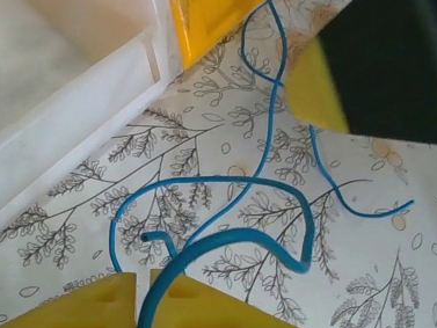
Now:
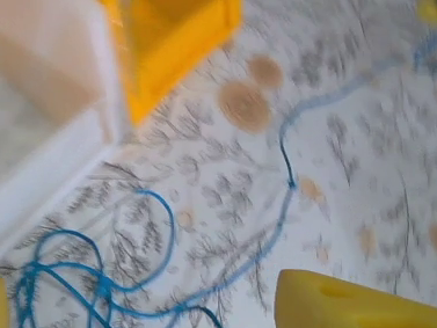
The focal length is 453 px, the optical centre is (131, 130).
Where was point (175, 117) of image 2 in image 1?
[227, 66]
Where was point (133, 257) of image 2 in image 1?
[179, 211]
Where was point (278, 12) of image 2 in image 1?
out of view
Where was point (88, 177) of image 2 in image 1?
[130, 125]
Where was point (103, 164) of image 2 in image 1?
[147, 111]
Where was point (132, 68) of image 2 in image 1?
out of view
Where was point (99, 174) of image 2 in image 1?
[141, 122]
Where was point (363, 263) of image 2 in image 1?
out of view
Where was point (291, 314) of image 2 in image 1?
on the gripper
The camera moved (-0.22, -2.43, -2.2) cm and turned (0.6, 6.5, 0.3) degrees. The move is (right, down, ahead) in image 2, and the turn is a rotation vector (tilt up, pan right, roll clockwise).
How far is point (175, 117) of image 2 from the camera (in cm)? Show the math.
Same point in image 1: (227, 66)
Lens distortion: small
Corrected for the turn = (227, 66) rotated by (-0.6, -6.5, -0.3) degrees = (174, 72)
Shift in y = 72 − 117 = -45 px
Pixels from centre = 72 − 130 = -58 px
Depth = (focal length × move down − pixels from centre × move ahead) / shift = (453 × (-2.43) − (-58) × (-2.2)) / (-45) = (-1100.79 − 127.6) / (-45) = -1228.39 / (-45) = 27.3 cm
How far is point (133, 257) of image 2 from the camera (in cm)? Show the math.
Same point in image 1: (179, 211)
Lens distortion: small
Corrected for the turn = (179, 211) rotated by (-0.6, -6.5, -0.3) degrees = (128, 215)
Shift in y = 215 − 257 = -42 px
Pixels from centre = 215 − 130 = 85 px
Depth = (focal length × move down − pixels from centre × move ahead) / shift = (453 × (-2.43) − 85 × (-2.2)) / (-42) = (-1100.79 − (-187)) / (-42) = -913.79 / (-42) = 21.8 cm
